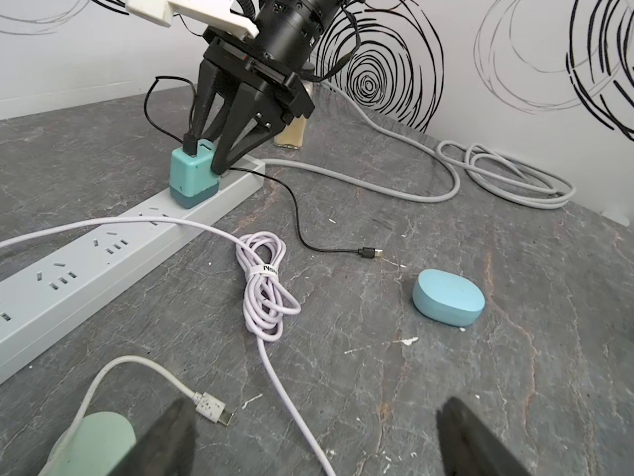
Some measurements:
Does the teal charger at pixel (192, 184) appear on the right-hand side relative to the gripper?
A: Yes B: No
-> B
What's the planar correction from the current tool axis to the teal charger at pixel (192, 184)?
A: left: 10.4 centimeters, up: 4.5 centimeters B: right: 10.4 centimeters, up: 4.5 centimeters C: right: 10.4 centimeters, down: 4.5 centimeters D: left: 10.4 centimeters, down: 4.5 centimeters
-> D
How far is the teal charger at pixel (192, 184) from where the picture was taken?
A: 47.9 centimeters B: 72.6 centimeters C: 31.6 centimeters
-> C
